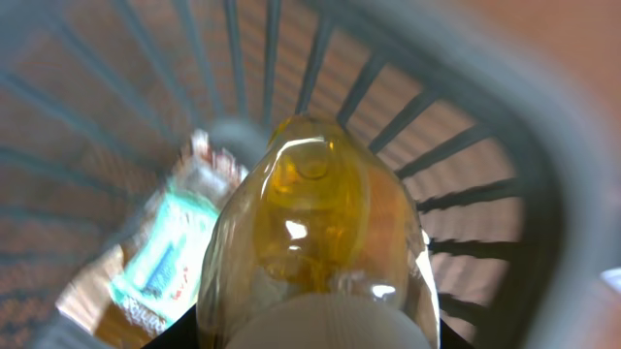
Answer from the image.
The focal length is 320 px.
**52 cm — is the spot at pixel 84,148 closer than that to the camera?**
yes

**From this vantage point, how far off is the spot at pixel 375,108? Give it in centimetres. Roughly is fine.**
21 cm

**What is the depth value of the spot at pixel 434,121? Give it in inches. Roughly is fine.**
7 in

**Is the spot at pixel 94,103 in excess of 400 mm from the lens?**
no

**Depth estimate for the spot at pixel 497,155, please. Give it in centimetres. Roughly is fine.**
17 cm

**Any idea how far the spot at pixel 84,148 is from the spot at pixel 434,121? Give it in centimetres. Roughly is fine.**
24 cm

